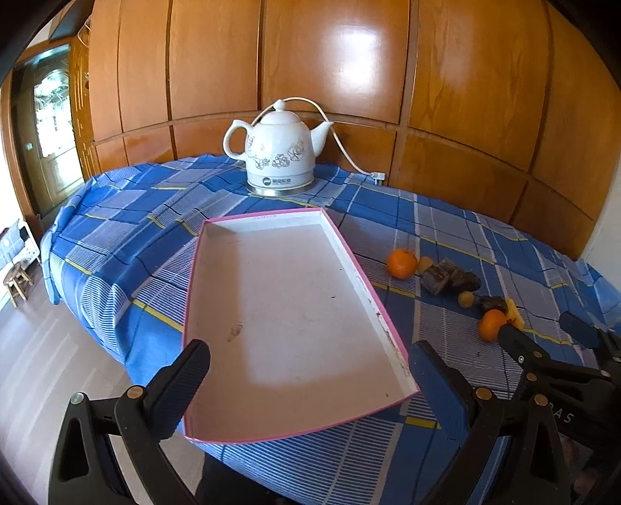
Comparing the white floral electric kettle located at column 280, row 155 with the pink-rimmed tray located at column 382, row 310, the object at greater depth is the white floral electric kettle.
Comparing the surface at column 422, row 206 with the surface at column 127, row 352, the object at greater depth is the surface at column 422, row 206.
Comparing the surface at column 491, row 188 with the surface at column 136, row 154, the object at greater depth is the surface at column 136, row 154.
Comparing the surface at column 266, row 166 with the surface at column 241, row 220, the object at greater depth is the surface at column 266, row 166.
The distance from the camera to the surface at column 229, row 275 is 28.7 cm.
